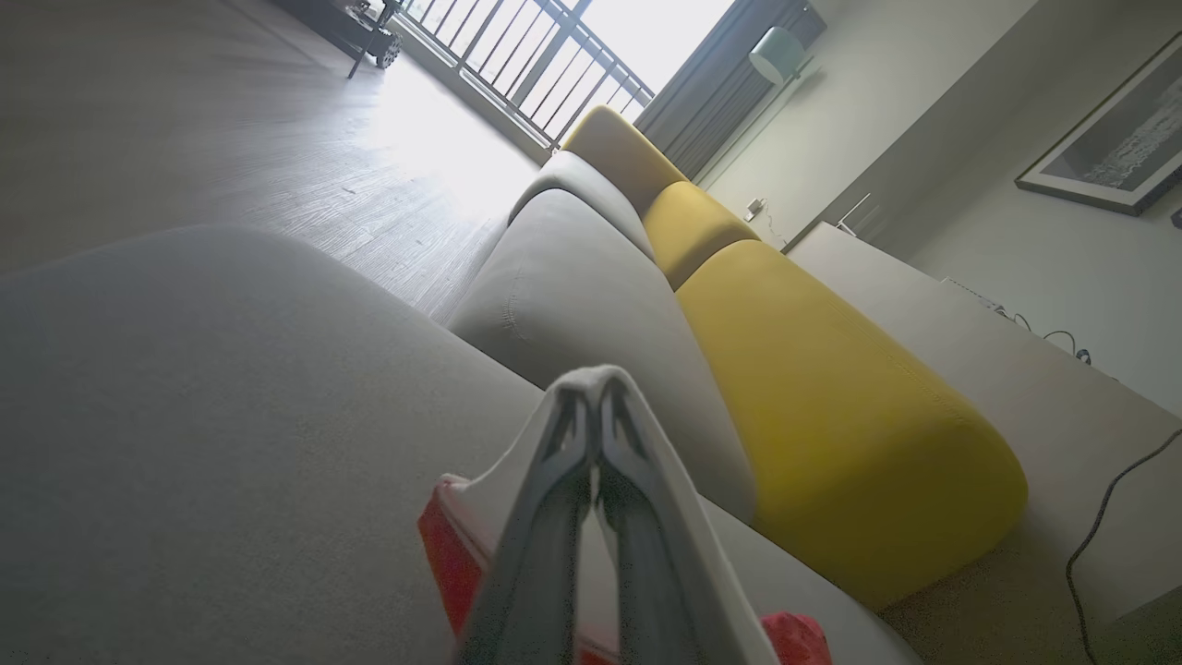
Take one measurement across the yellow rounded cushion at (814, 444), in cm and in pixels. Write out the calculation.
Real span ≈ 43.6 cm
Endpoints: (755, 518), (897, 344)
Apparent span = sqrt((897 - 755)^2 + (518 - 344)^2) = 225 px
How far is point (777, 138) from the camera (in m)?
2.65
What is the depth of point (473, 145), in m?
2.59
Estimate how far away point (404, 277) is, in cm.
114.9
